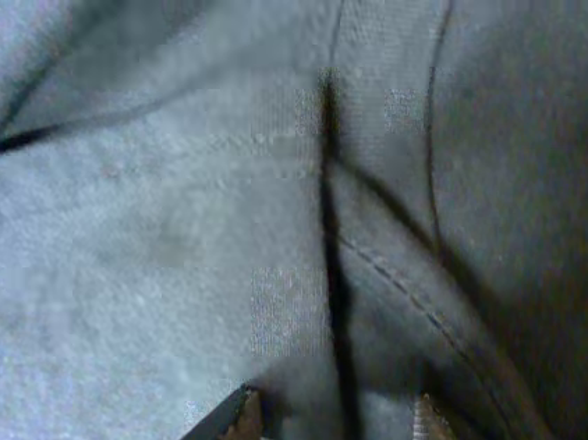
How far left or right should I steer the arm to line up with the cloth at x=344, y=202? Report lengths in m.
Looks like 0.002 meters to the right.

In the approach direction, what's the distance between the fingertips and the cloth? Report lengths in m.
Looks like 0.015 meters.

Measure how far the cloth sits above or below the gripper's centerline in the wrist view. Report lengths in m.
Jog 0.042 meters up.

